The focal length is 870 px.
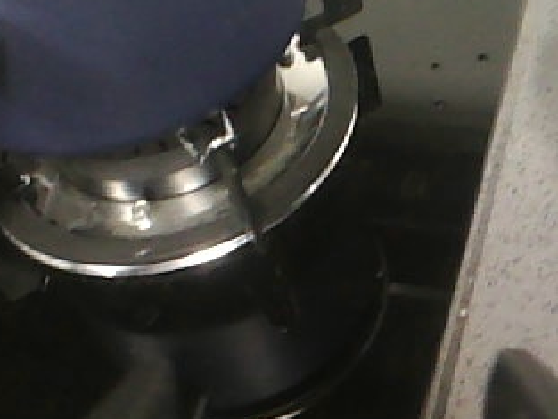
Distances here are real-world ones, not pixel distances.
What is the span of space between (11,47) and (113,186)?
103 mm

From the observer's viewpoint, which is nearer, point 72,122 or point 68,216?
point 72,122

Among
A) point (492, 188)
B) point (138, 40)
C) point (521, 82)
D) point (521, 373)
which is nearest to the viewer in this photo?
point (521, 373)

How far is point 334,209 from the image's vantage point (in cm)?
36.1

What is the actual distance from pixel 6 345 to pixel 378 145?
0.172m

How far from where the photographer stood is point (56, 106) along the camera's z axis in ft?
0.978

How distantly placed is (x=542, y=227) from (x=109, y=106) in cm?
17.1

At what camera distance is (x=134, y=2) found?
0.276m

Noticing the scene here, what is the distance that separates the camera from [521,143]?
369 mm

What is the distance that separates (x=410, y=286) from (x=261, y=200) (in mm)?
75

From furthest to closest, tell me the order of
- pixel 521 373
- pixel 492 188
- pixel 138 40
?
pixel 492 188 → pixel 138 40 → pixel 521 373

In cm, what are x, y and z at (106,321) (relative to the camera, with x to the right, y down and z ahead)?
(-6.7, 4.4, 35.0)

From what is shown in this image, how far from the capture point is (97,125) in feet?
1.001

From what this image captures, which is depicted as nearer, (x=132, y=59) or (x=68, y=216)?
(x=132, y=59)

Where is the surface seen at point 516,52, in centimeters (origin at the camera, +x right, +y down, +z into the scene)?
(11.3, -7.4, 40.6)

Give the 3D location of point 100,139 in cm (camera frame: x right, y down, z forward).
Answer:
(-6.2, -2.4, 31.0)

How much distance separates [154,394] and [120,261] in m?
0.264

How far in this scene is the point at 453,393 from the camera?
0.302 meters

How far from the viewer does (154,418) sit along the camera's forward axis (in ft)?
0.331

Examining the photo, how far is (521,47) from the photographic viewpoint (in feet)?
1.336

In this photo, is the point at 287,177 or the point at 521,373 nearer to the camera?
the point at 521,373

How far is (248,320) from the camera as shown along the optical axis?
1.098 feet

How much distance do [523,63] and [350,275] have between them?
0.142m
